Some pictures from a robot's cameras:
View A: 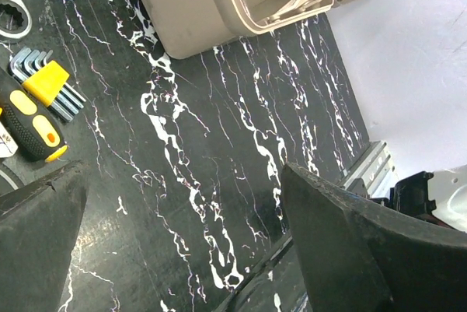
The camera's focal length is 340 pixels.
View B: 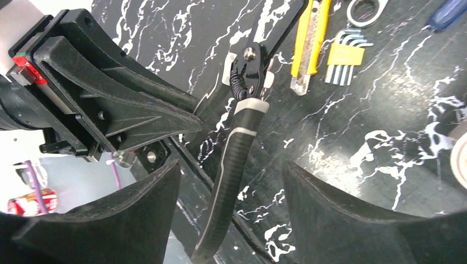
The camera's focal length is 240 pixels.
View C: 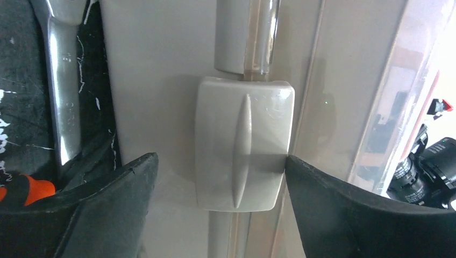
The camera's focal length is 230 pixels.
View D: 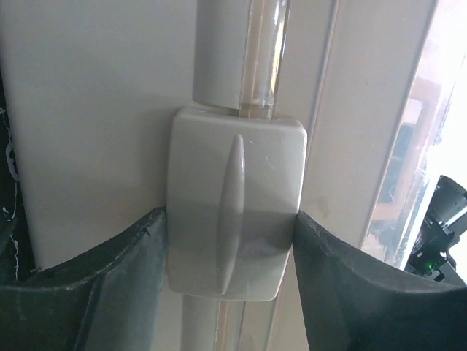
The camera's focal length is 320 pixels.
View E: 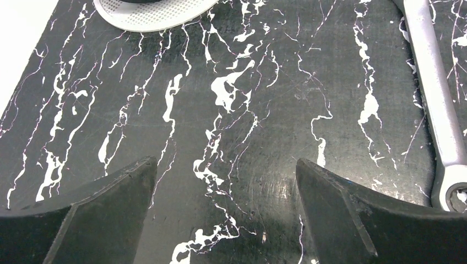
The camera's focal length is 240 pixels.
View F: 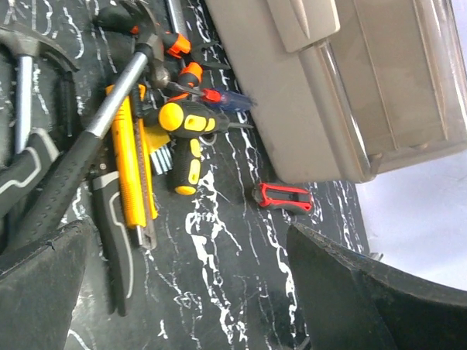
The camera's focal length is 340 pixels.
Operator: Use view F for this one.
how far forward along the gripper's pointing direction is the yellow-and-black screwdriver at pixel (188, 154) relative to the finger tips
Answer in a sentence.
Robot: The approach-axis offset between the TCP and the yellow-and-black screwdriver at pixel (188, 154) is 5 inches.
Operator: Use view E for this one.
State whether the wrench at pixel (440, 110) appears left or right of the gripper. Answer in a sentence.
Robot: Horizontally, the wrench at pixel (440, 110) is offset from the gripper to the right.
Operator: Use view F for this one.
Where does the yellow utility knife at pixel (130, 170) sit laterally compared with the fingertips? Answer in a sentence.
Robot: Seen from the wrist camera, the yellow utility knife at pixel (130, 170) is offset from the fingertips by 2 inches to the left.
